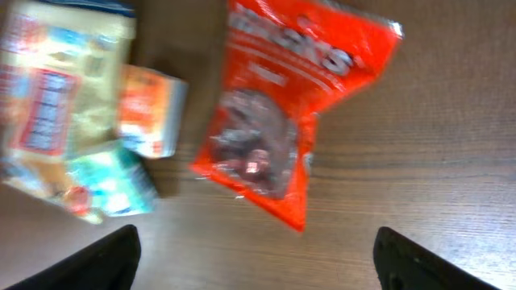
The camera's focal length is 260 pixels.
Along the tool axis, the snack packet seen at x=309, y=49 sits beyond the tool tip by 103 mm.
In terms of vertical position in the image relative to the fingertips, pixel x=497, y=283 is further down.
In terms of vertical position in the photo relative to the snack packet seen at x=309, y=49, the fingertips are further down.
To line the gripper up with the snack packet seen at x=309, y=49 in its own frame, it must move 57 mm up.
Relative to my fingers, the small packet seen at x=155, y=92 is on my left.
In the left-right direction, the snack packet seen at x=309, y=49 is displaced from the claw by 33 mm to the right.
